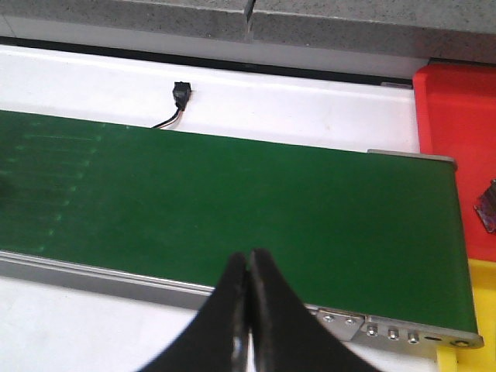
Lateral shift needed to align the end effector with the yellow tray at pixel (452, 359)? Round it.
From here, 6 inches to the right.

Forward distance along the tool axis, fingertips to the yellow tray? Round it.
5 inches or so.

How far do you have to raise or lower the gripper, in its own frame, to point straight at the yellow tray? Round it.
That's 6 inches down, gripper frame.

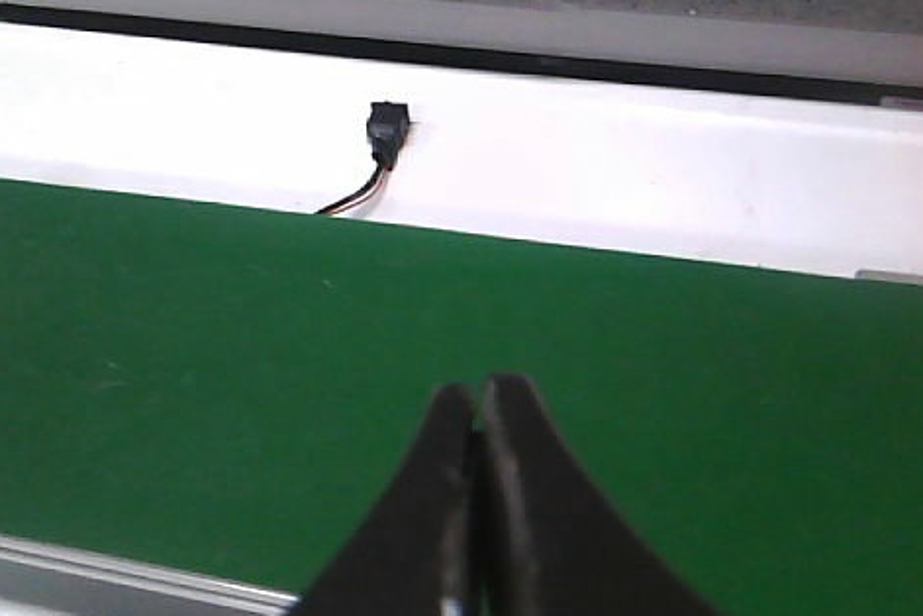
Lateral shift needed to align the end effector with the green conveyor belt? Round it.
From here, 5 inches to the left.

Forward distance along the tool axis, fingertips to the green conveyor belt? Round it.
8 inches or so.

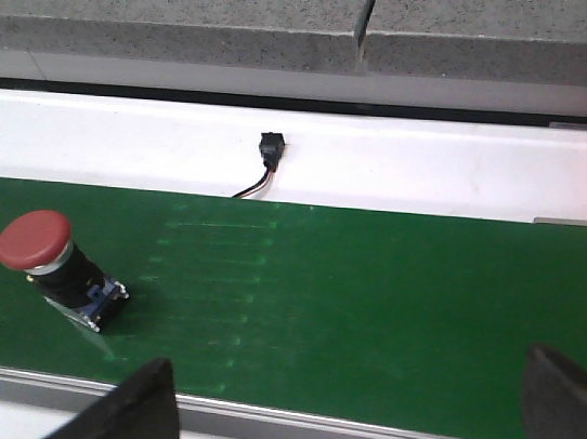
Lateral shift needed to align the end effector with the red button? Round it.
From here, 6 inches to the left.

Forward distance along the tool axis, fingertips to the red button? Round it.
6 inches or so.

